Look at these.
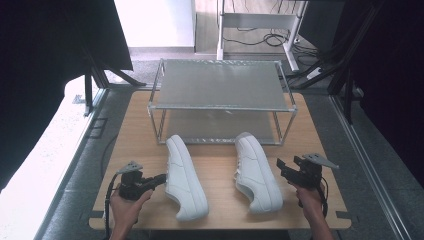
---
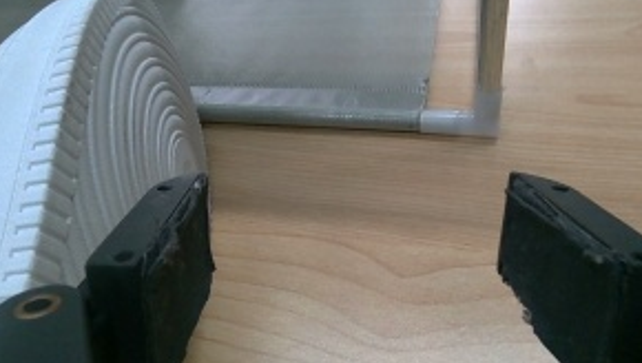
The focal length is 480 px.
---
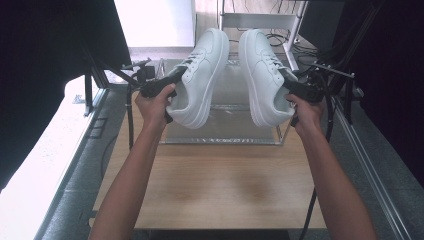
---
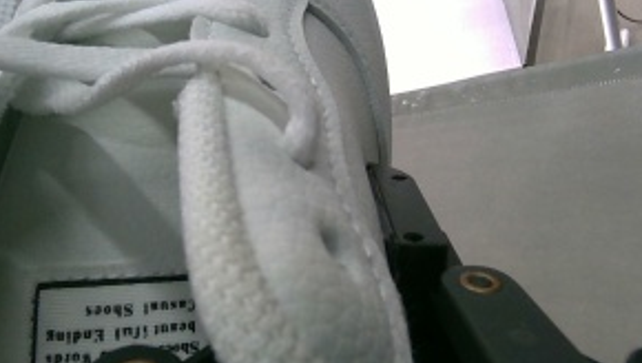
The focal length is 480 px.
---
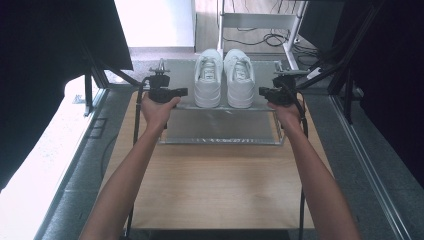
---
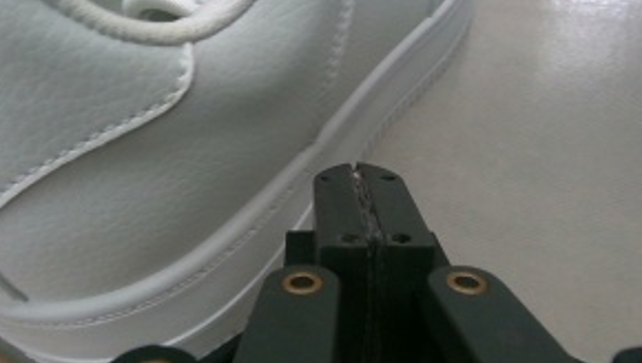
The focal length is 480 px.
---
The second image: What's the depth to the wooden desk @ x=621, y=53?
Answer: Roughly 24.9 centimeters
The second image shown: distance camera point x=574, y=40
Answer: Roughly 26.1 centimeters
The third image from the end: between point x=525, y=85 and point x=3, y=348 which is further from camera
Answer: Point x=525, y=85
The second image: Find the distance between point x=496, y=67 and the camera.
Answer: Roughly 20.1 centimeters
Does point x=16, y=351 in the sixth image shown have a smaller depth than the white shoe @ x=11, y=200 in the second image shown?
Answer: No
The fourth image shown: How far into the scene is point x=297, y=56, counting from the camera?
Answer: Roughly 8.9 centimeters
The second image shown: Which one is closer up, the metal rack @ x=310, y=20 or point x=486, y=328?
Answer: Point x=486, y=328
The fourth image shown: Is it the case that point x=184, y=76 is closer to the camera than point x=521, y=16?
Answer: Yes
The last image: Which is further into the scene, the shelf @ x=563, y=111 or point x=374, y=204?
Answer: The shelf @ x=563, y=111
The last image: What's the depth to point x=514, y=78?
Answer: Roughly 19.9 centimeters
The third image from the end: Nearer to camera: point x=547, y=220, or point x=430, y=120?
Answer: Point x=547, y=220
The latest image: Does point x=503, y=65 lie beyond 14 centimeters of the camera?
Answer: Yes
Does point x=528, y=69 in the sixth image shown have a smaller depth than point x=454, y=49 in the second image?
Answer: Yes
